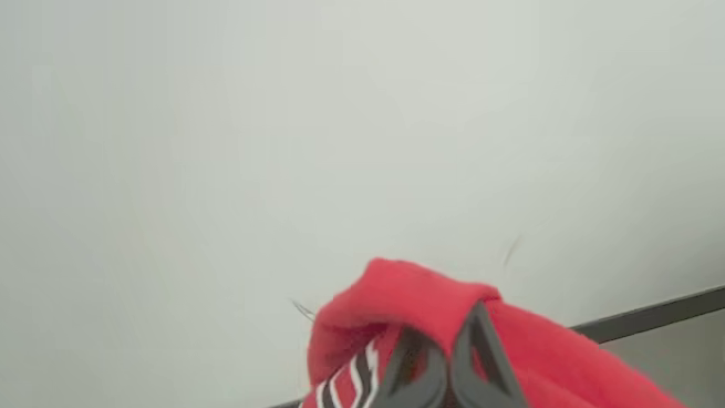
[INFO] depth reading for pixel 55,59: 527 mm
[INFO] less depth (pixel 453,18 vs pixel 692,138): pixel 453,18
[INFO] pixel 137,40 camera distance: 532 mm
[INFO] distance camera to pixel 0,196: 557 mm
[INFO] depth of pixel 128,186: 574 mm
